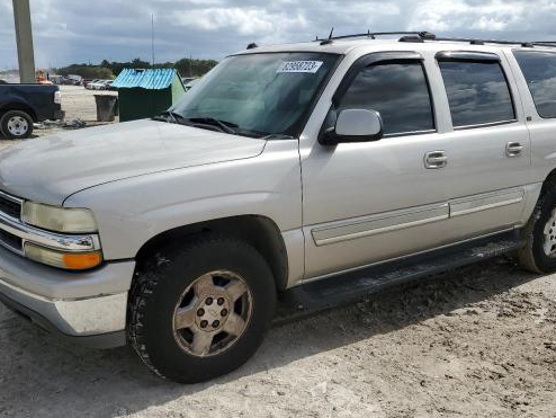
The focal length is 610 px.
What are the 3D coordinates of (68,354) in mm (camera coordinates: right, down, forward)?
(-1254, 868, 3644)

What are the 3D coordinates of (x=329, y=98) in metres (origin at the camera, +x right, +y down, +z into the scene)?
(0.30, -0.65, 3.58)

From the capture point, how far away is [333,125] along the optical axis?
3.51m

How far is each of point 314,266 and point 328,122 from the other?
849mm

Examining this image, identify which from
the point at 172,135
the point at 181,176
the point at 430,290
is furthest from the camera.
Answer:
the point at 430,290

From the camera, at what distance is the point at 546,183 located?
4964 millimetres

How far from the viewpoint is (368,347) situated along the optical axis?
3851 millimetres

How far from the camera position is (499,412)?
10.3 feet

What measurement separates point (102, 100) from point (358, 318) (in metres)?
17.7

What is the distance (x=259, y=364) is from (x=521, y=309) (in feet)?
7.21

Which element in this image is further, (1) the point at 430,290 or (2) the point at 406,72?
(1) the point at 430,290

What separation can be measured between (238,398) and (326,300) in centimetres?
76

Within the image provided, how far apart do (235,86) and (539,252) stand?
295 centimetres

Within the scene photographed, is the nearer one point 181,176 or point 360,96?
point 181,176

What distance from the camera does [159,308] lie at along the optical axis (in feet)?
9.84

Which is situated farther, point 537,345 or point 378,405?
point 537,345

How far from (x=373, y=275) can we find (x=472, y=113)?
1.42 metres

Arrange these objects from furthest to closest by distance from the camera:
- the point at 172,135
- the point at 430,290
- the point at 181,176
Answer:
the point at 430,290, the point at 172,135, the point at 181,176

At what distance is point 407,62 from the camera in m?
4.03

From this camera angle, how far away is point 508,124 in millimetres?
4536

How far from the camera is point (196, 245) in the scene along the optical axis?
10.2 feet

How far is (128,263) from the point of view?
291cm

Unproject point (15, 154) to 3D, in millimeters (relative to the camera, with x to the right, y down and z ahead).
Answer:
(-1538, -316, 3584)
